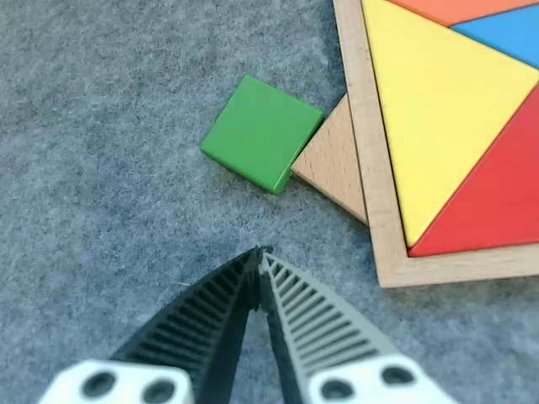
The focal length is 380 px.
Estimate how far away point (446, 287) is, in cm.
13.0
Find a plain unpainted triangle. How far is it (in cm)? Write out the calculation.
Location: (328, 164)
Opposite edges: (292, 168), (357, 158)
Span in the image = √((357 − 292)² + (168 − 158)²) = 66 px
True span ≈ 2.4 cm
Distance from the camera = focal length × true span ÷ span in the image = 380 × 2.4 ÷ 66 = 13.8 cm
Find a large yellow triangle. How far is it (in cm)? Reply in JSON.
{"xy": [450, 92], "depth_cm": 12.9}
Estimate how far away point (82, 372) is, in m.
0.075
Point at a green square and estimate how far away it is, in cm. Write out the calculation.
Location: (264, 125)
Opposite edges: (238, 172), (284, 93)
Span in the image = √((284 − 238)² + (172 − 93)²) = 91 px
True span ≈ 3.5 cm
Distance from the camera = focal length × true span ÷ span in the image = 380 × 3.5 ÷ 91 = 14.6 cm
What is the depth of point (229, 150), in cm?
14.7
